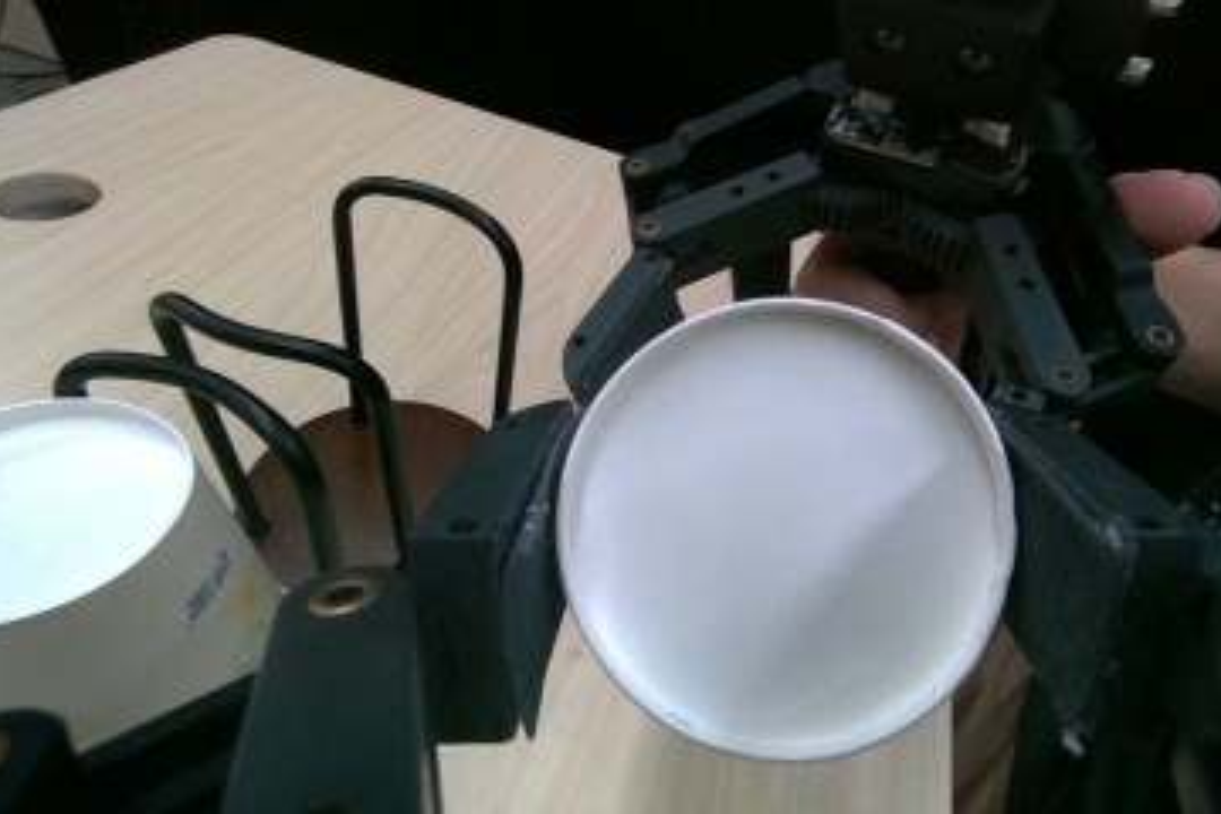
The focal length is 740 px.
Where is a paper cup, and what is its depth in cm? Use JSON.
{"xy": [788, 534], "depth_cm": 8.5}
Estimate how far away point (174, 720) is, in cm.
6.2
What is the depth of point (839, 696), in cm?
8.2
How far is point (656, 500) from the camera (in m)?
0.086
